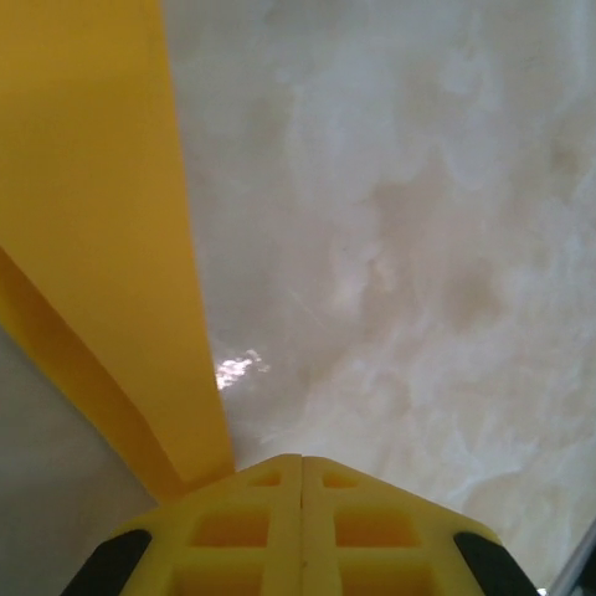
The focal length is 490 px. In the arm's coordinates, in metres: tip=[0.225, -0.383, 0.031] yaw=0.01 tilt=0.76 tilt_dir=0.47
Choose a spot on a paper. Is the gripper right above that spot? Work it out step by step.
Paper: at (34, 186)
Going straight down, the gripper lands at: (255, 452)
Gap right in the picture: about -0.040 m
Gap up in the picture: about 0.053 m
Picture right, in the arm's axes = (cos(yaw), sin(yaw)) = (cos(0.01), sin(0.01)) = (1.000, 0.010)
Picture up, in the arm's axes = (-sin(yaw), cos(yaw)) = (-0.010, 1.000)
Move = gap right * picture right + gap up * picture up = -0.040 * (1.000, 0.010) + 0.053 * (-0.010, 1.000) = (-0.041, 0.053) m
New position = tip + move = (0.225, -0.383) + (-0.041, 0.053) = (0.184, -0.330) m
Length of the move = sqrt((-0.041)^2 + 0.053^2) = 0.067 m
Lined up (within 0.02 m)? 0.067 >= 0.02, so no
